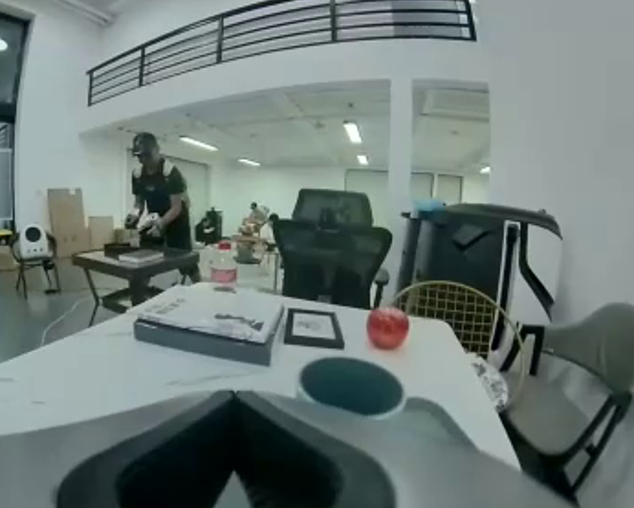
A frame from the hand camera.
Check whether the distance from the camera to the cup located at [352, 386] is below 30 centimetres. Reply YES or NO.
YES
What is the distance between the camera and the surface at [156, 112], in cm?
~338.7 centimetres
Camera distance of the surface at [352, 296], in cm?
~138.6 centimetres
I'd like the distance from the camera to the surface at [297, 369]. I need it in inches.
~16.3 inches
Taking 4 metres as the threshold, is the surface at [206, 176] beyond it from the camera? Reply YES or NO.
YES
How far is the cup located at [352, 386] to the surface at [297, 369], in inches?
~8.2 inches
